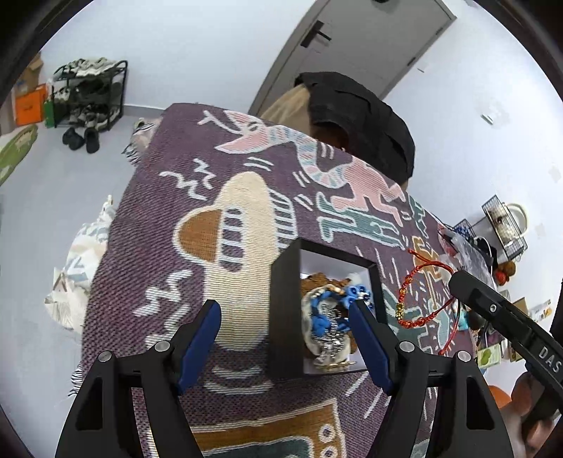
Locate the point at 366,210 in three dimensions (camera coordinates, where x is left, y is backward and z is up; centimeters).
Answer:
(-15.9, -39.0, 6.5)

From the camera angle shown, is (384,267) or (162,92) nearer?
(384,267)

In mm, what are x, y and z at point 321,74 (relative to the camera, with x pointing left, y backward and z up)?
(-110, -478, 494)

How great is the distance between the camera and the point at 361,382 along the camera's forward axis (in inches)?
7.87

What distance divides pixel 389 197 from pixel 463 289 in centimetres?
40.8

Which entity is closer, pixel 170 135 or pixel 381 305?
pixel 381 305

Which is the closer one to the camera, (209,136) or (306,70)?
(209,136)

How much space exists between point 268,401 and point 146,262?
0.159 metres

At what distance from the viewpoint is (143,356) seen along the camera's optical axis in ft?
0.209

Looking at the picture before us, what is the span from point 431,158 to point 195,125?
1.264 m

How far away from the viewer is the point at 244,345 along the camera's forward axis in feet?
0.562

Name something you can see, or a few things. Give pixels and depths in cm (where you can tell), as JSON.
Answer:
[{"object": "black box", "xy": [285, 302], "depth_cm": 17.3}, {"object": "wire basket", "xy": [507, 229]}, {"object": "black garment", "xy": [362, 116], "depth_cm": 51.6}, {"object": "purple patterned cloth", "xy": [169, 246], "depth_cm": 17.9}, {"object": "shoe rack", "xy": [92, 94]}, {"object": "bracelet", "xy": [399, 310]}]

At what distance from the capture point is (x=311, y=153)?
14.72 inches

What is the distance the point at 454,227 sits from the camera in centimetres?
72.0

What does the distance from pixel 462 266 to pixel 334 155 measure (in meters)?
0.451

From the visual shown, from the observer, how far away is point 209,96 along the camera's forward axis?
47.85 inches

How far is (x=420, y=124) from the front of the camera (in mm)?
1030

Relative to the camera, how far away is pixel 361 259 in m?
0.212
